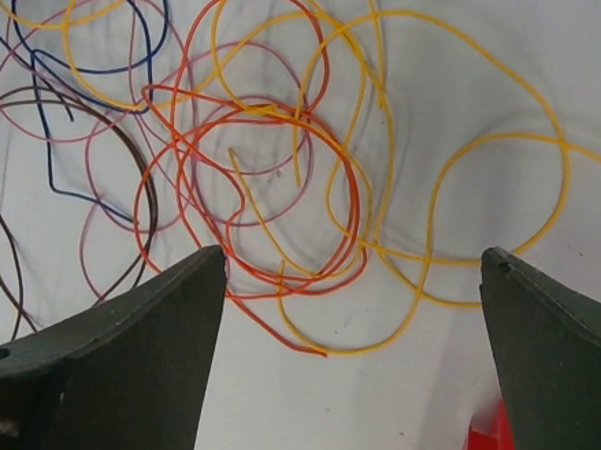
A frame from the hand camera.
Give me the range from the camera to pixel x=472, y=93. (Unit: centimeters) roughly 22.8 cm
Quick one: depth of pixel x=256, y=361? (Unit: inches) roughly 11.6 in
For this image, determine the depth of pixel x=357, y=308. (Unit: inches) roughly 10.5 in
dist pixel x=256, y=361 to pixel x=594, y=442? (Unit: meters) roughly 0.231 m
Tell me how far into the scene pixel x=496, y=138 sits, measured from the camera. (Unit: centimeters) roughly 22.8 cm
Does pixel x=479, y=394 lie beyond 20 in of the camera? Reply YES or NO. NO
